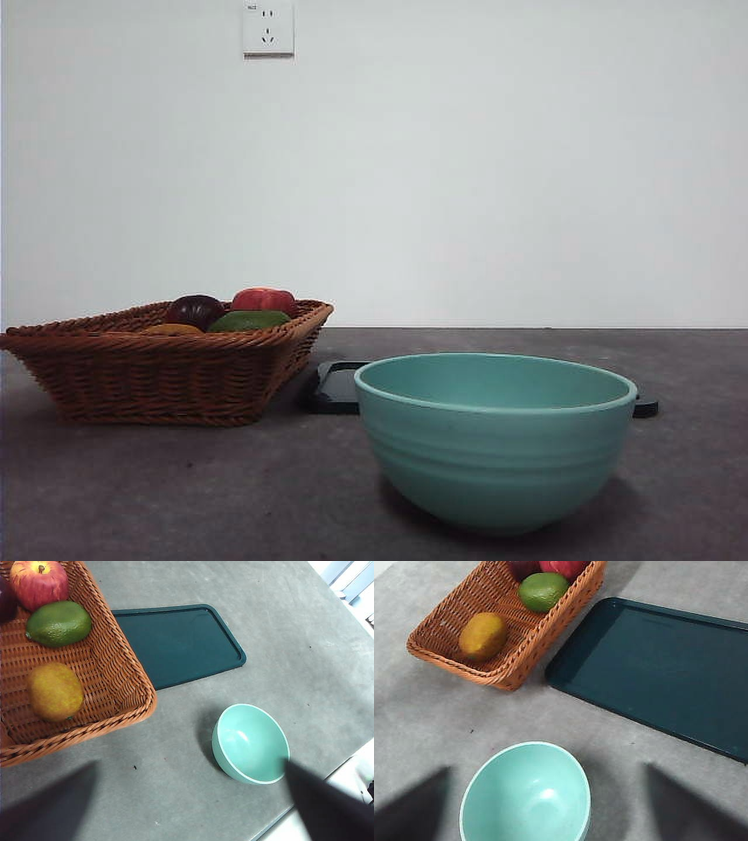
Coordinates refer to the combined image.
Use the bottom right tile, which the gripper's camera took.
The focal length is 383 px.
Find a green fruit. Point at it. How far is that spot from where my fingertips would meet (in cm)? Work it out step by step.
Where the fingertips would meet: at (550, 775), depth ≈ 12.3 cm
Green fruit: at (542, 590), depth ≈ 51.0 cm
Forward = object depth - fingertip depth = 51.0 - 12.3 = 38.7 cm
Right of the fingertips ≈ -0.8 cm
Down from the fingertips ≈ -15.3 cm
Distance = sqrt(forward^2 + right^2 + down^2) = sqrt(38.7^2 + (-0.8)^2 + (-15.3)^2) = 41.6 cm
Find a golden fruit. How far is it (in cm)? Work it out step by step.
Pixel: (482, 635)
Edge pixels: (464, 655), (502, 617)
Size in the image = sqrt((502 - 464)^2 + (655 - 617)^2) = 54 px
Physical size ≈ 7.1 cm
Distance = focal length * physical size / size in the image = 383 * 7.1 / 54 = 50.4 cm
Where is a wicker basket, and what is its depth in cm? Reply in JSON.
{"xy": [451, 647], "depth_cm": 56.8}
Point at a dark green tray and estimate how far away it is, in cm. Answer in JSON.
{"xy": [685, 677], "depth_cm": 42.3}
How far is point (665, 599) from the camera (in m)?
0.509
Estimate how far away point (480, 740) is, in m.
0.463
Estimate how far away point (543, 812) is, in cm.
37.4
